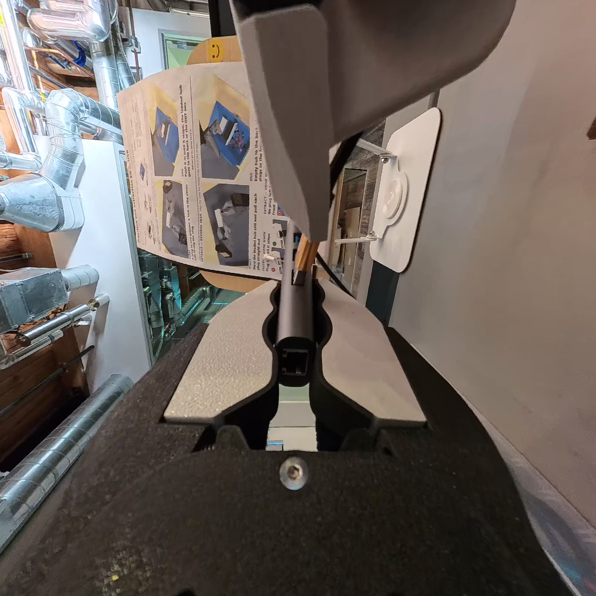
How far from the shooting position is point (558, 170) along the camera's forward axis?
0.186 metres

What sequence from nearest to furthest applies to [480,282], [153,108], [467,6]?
[467,6] < [480,282] < [153,108]

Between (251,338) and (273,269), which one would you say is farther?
(273,269)

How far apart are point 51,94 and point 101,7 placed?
3.074ft

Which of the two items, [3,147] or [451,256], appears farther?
[3,147]

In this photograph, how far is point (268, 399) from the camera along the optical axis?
0.071m

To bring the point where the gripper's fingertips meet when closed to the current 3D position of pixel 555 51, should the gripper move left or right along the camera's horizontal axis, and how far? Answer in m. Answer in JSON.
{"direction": "right", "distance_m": 0.197}

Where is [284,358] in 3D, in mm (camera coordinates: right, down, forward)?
(-5, 21, 89)

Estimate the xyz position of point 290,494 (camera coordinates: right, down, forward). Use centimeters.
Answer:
(-0.1, 3.7, 4.7)

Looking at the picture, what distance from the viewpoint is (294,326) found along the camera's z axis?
8.8 cm

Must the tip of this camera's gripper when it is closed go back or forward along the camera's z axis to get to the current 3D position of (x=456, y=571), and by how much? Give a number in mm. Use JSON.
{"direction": "back", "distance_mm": 105}

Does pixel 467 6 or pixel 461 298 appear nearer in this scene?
pixel 467 6

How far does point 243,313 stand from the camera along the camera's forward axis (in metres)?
0.099

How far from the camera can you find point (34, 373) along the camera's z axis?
2.686 metres

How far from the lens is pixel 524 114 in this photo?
0.213 m

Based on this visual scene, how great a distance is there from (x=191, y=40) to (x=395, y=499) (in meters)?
4.665

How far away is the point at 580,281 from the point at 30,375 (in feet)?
13.122

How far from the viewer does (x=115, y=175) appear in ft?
7.709

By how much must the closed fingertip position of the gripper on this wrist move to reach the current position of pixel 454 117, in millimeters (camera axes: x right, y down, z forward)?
(188, -206, 153)

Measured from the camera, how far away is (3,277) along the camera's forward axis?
6.095ft

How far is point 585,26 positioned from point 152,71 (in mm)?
4458

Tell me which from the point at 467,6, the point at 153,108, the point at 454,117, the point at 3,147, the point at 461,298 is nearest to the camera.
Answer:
the point at 467,6

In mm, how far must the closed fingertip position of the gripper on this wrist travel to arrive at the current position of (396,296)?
323

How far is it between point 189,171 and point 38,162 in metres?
2.596

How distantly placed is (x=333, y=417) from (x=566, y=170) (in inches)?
9.77

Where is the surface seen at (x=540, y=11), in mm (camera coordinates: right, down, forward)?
(197, -233, 204)

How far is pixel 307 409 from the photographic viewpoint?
129.37 inches
